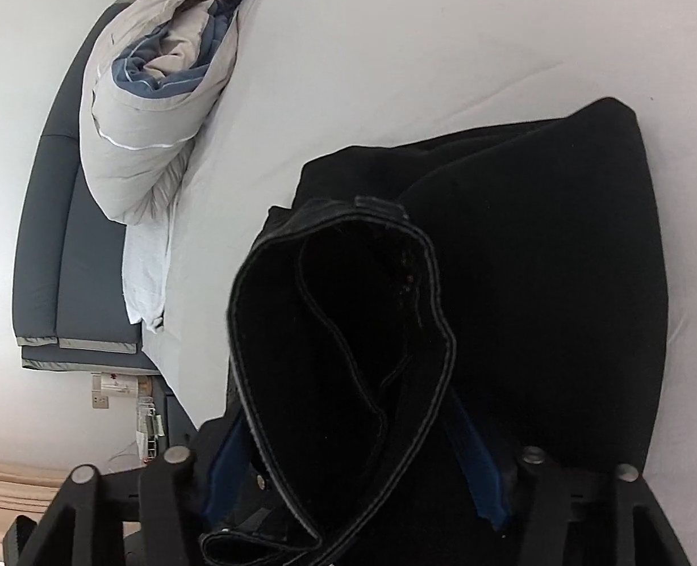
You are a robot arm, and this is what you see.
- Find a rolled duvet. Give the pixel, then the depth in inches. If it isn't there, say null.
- (152, 107), 20.3 in
